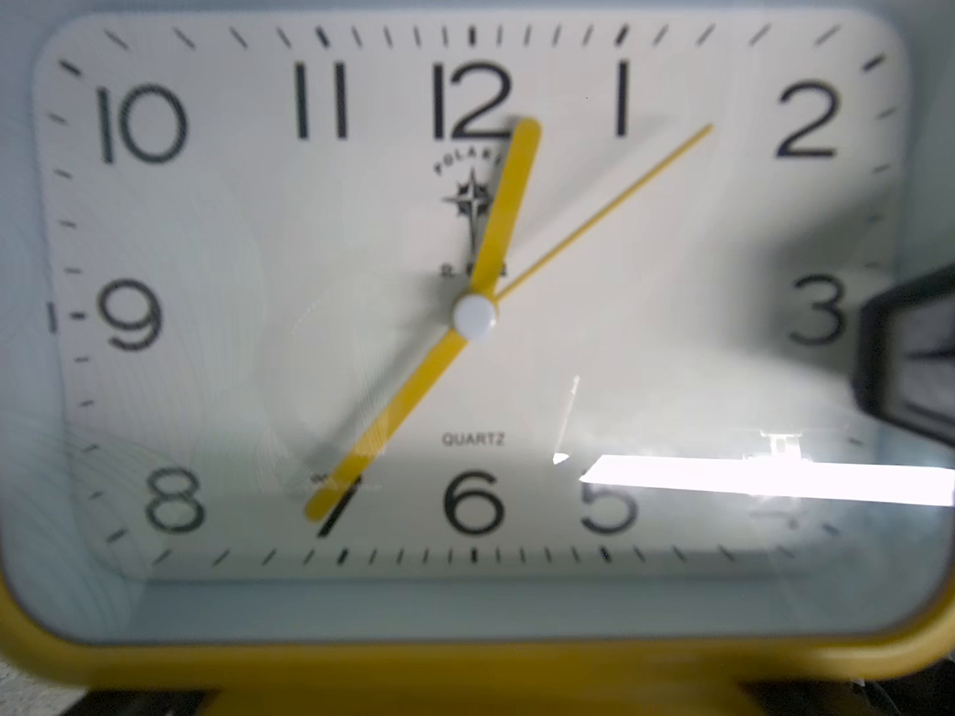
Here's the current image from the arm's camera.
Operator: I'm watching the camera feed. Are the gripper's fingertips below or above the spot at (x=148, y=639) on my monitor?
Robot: Above
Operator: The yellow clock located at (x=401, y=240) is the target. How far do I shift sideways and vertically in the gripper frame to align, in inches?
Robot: Left 0.4 inches; up 2.6 inches
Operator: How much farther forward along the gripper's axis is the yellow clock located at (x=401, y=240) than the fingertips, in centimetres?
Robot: 1.0 centimetres
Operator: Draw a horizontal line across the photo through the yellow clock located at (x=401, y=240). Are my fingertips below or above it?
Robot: Below
